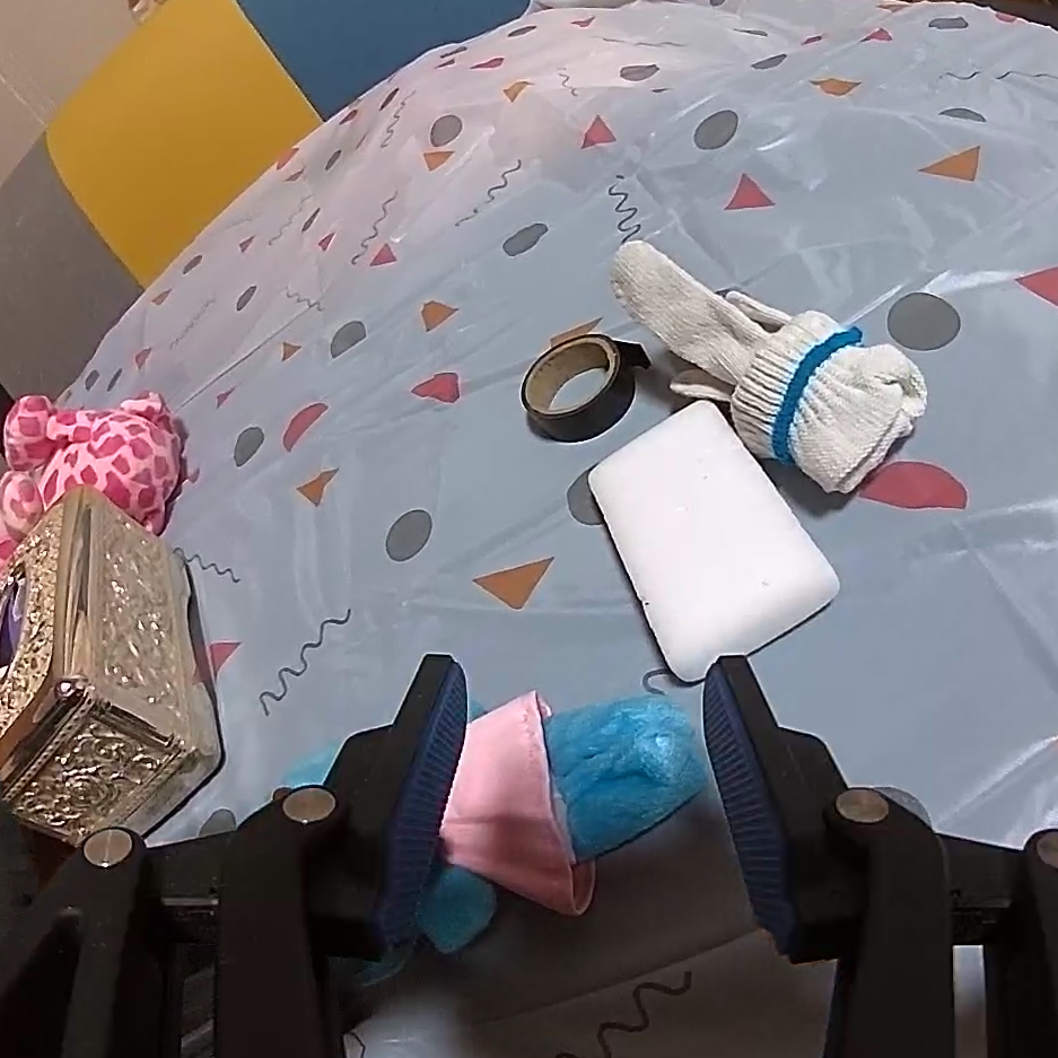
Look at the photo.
If this were one lens of a stereo pair, which would show the larger disparity between left and right images: the black tape roll or the white sponge block at pixel (720,562)?
Answer:
the white sponge block
From the camera's spot, on which side of the white knitted glove should I tell someone to look for the black tape roll, left or right?
Answer:
left
If this camera image were flipped horizontally once, which side of the pink spotted plush would the white sponge block at pixel (720,562) be on: right or left?
Answer:
left
Suppose a hand passes sideways just in front of the lens, blocking the pink spotted plush earlier than the white sponge block at pixel (720,562). From which side, left or right, did it enter?
Answer:
left
If the wrist camera rolled 180 degrees about its lens axis, on which side of the black tape roll would the white knitted glove appear, left or right?
Answer:
left
